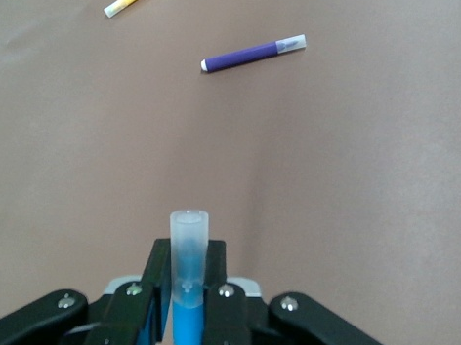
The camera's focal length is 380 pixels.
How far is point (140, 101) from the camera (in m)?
0.488
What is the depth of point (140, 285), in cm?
12.1
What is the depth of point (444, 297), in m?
0.290
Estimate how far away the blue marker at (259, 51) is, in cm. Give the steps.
Real size ≈ 13.3 cm
Edge pixels: (201, 67), (305, 40)
Size in pixels = √((305 - 201)² + (67 - 40)²) = 107 px
Distance = focal length · real size / size in pixels = 380 · 13.3 / 107 = 47.2 cm
